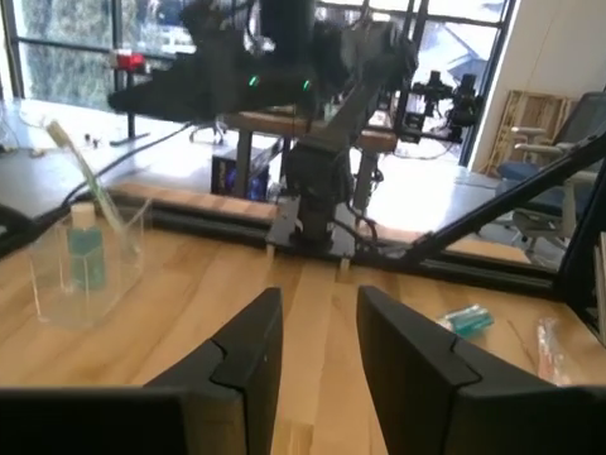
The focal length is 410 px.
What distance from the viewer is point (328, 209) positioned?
0.574 metres

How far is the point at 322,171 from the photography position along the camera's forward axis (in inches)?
21.13

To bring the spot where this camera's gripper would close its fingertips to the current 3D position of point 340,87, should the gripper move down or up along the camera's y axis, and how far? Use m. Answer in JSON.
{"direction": "up", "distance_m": 0.180}

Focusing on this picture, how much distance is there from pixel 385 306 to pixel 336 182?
1.535 feet

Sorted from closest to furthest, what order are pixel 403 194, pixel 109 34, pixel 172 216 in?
pixel 172 216 → pixel 403 194 → pixel 109 34

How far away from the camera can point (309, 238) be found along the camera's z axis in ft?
1.933

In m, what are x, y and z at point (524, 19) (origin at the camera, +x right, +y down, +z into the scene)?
(1.862, -1.749, 3.503)

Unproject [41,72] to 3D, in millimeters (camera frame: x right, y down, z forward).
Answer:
(-2812, -1661, 4252)

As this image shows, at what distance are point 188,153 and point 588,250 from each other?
3.804m

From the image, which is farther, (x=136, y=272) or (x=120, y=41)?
(x=120, y=41)

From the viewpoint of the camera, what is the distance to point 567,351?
463mm

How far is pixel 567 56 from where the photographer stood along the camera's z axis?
355.0cm

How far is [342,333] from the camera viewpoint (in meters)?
0.438

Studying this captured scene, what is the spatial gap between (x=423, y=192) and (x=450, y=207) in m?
0.344

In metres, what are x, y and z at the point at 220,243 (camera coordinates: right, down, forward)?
(-0.122, 0.023, 0.598)

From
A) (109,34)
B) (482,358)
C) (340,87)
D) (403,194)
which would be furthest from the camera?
(109,34)

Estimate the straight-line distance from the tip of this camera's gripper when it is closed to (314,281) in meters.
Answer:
0.429

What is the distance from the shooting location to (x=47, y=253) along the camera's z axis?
41.6 centimetres

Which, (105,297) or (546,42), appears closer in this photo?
(105,297)

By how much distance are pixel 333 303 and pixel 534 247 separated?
224.4 cm

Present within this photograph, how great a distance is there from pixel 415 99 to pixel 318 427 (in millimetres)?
2066

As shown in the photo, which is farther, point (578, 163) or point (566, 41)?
point (566, 41)

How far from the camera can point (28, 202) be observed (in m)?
2.669

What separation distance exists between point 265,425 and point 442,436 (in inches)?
1.22

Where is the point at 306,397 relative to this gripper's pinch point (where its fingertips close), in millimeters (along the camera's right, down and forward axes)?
(-3, 125, 238)

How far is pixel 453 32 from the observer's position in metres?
3.564

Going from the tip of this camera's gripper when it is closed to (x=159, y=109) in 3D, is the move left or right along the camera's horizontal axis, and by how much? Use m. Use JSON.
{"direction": "left", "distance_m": 0.134}
